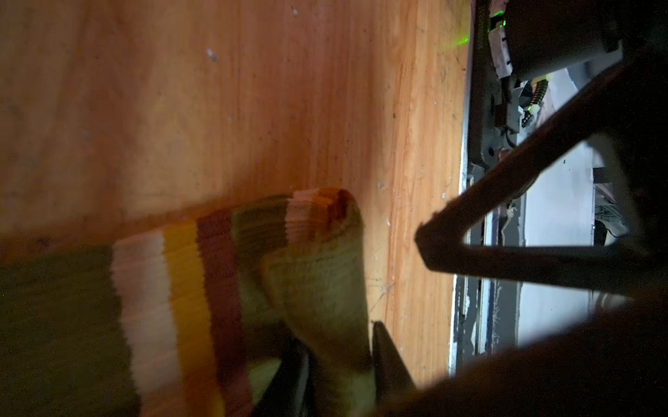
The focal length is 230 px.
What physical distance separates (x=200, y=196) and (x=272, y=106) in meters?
0.040

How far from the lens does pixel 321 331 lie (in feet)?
0.244

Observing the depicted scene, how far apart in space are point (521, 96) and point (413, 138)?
17.9 centimetres

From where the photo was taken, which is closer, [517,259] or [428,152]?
[517,259]

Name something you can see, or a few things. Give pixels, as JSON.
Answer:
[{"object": "olive green sock", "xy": [318, 289]}]

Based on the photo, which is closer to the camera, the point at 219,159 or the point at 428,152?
the point at 219,159

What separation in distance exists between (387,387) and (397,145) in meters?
0.102

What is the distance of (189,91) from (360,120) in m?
0.070

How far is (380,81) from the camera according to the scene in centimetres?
12.1

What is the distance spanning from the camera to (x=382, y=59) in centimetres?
12.2

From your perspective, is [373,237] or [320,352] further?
[373,237]

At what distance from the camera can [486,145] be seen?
178 mm

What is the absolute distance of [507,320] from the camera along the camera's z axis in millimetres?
221

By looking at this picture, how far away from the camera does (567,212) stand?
34.4 centimetres

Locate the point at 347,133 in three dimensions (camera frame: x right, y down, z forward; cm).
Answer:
(0.4, -3.0, 11.0)

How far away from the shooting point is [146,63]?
2.67 inches

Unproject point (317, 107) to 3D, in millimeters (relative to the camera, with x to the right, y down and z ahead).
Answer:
(-10, -37, 100)

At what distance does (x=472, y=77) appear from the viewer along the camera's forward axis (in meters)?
0.176
